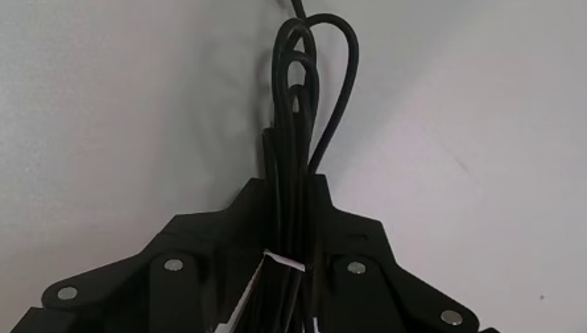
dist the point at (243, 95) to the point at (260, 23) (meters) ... 0.027
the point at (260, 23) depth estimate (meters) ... 0.208
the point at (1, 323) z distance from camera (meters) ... 0.166
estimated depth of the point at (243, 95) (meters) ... 0.203
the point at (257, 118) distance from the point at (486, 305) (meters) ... 0.121
